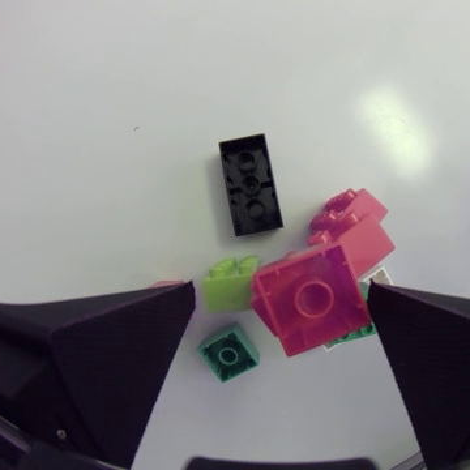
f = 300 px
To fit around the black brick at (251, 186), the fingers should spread 3.1 centimetres.
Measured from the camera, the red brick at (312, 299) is 9.7 centimetres away.
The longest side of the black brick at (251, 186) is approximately 6.3 centimetres.
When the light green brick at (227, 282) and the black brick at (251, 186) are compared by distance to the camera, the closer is the light green brick.
